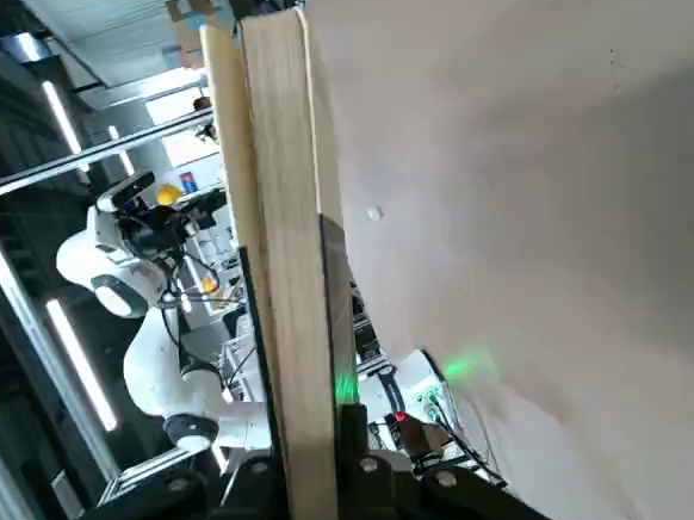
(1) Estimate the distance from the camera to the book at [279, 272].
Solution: 10.0 centimeters
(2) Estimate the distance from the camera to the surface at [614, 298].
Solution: 47.5 centimeters
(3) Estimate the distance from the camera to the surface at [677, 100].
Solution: 33.2 centimeters
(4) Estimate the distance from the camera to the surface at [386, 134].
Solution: 92.3 centimeters
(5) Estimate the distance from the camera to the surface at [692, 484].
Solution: 47.0 centimeters
